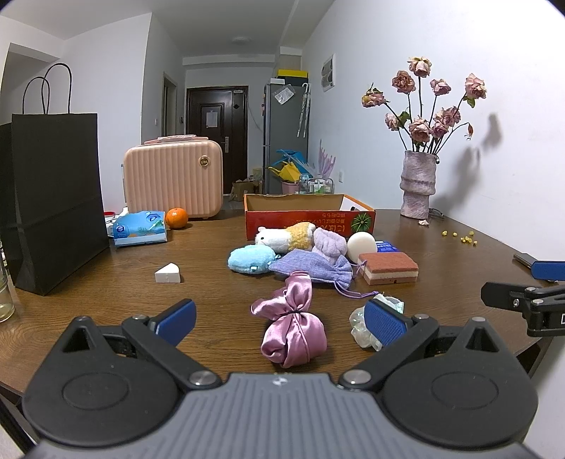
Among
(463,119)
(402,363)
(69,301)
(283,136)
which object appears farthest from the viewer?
(283,136)

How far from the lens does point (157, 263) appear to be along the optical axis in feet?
1.610

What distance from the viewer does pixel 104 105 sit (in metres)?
2.262

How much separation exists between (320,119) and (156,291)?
274.7 cm

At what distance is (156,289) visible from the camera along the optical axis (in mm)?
401

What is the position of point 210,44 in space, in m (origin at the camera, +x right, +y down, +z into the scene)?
(-1.158, -3.134, 3.375)

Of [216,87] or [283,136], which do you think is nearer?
[283,136]

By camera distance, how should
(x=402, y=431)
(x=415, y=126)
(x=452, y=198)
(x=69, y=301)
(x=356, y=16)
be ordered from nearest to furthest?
1. (x=402, y=431)
2. (x=69, y=301)
3. (x=415, y=126)
4. (x=452, y=198)
5. (x=356, y=16)

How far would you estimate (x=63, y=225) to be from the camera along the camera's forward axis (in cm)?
38.8

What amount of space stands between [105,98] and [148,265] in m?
2.991

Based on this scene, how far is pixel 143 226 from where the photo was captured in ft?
1.858

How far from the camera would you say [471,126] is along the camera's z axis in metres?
0.674

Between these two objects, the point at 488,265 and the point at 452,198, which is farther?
the point at 452,198

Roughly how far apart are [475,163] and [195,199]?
38.85 inches

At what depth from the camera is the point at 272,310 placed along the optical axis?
279 mm

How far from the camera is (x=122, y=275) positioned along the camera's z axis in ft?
1.421

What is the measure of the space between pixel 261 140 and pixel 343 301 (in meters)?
4.899

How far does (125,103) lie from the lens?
2321 mm

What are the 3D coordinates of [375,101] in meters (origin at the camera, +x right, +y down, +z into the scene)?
(0.269, -0.386, 0.654)

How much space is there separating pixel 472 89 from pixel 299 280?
79.5 centimetres

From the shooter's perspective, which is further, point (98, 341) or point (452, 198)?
point (452, 198)

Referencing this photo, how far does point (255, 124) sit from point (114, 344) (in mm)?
5157

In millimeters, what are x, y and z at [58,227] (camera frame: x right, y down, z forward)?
(-427, -17, 371)
